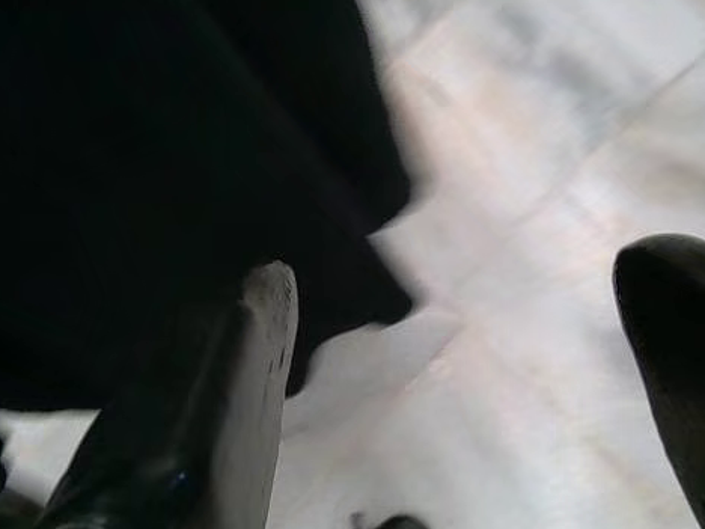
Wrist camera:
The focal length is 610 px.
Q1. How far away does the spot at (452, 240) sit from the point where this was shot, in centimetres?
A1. 72.2 cm

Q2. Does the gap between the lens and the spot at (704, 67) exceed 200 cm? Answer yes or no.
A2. no

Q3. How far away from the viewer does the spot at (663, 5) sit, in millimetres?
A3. 815 mm

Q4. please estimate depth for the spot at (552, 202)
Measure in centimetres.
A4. 71.8 cm

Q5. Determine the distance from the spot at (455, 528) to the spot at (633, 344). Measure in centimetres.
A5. 58.0 cm

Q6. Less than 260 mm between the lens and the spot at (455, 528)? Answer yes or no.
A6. no

